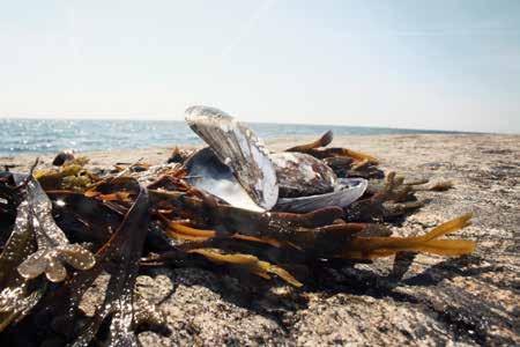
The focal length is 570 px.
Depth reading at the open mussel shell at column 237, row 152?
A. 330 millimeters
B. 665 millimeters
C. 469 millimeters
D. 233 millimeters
A
